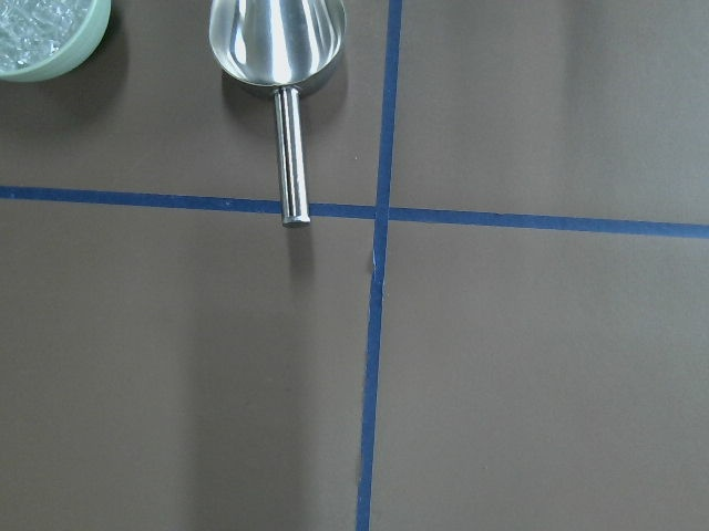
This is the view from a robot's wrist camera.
lens-to-surface at (x=647, y=50) distance ... 39.0cm.
distance from camera to the surface at (x=600, y=17) ... 39.1cm.
the surface at (x=454, y=114)–the surface at (x=690, y=41) distance ... 18.9cm.
the surface at (x=690, y=41) camera distance ... 38.9cm.
lens-to-surface at (x=92, y=507) distance ... 38.7cm.
the surface at (x=48, y=292) distance to camera ... 39.4cm.
the surface at (x=22, y=319) distance from viewpoint ... 39.3cm.
the surface at (x=454, y=114) z distance from camera ... 39.1cm.
